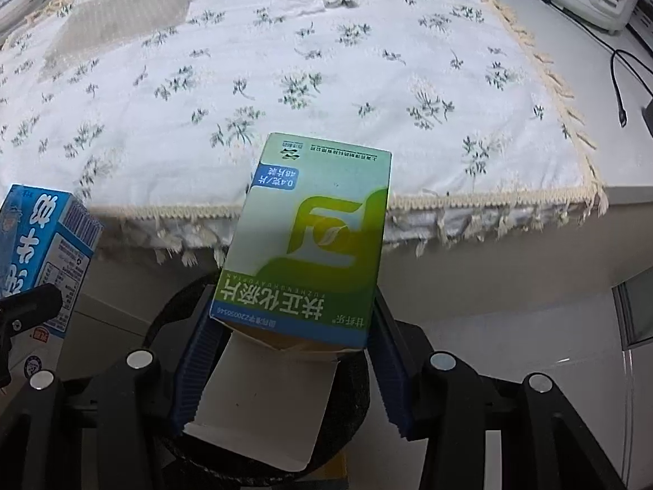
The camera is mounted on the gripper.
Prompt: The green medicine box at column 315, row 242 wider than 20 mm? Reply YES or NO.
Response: YES

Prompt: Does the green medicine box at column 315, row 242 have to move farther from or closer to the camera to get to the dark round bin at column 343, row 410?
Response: farther

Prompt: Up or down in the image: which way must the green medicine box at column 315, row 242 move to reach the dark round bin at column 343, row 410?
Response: down

